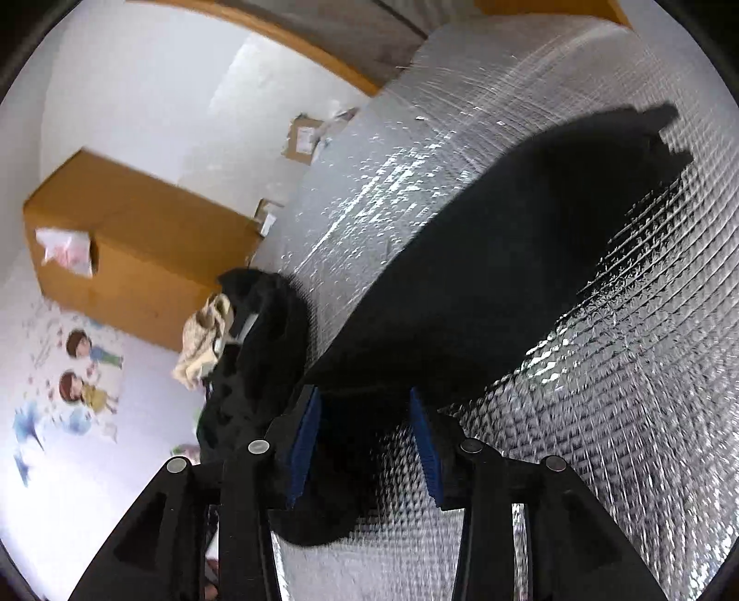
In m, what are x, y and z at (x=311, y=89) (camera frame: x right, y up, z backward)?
(-0.253, 1.010, -0.954)

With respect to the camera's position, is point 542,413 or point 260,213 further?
point 260,213

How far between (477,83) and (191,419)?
6.414 ft

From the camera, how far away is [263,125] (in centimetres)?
107.2

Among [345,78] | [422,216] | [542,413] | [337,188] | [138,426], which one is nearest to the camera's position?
[542,413]

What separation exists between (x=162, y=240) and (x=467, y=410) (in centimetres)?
142.4

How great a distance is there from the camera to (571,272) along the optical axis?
9.6 cm

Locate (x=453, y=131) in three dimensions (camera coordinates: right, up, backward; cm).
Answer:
(7.3, 15.9, -19.9)

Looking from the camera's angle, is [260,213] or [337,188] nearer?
[337,188]

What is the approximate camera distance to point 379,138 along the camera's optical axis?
0.314m

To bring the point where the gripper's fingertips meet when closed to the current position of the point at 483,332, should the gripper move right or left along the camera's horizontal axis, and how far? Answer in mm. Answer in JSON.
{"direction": "right", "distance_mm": 48}

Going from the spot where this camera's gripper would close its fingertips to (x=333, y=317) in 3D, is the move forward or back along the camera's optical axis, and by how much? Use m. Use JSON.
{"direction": "forward", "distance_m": 0.122}

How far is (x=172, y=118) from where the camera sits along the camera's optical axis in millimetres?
900

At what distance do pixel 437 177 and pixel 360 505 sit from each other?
0.236m

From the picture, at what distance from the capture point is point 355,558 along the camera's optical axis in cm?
13.6

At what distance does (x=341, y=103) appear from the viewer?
1022 millimetres

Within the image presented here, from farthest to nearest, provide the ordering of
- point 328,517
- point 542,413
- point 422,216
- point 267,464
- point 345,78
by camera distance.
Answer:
point 345,78 > point 422,216 > point 328,517 > point 542,413 > point 267,464

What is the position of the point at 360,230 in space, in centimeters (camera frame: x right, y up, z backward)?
(-0.8, 8.3, -26.5)

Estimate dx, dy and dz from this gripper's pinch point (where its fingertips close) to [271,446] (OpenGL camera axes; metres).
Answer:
(-0.030, -0.002, 0.053)

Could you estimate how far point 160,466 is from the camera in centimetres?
117.2

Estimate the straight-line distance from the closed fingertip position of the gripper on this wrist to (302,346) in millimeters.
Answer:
158

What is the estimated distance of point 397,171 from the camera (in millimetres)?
249

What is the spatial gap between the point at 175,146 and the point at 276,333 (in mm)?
1489

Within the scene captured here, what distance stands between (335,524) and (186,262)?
1.314 metres

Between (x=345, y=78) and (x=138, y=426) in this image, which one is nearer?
(x=345, y=78)

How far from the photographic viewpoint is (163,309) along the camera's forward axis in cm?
122.6

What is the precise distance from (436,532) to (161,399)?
6.151 feet
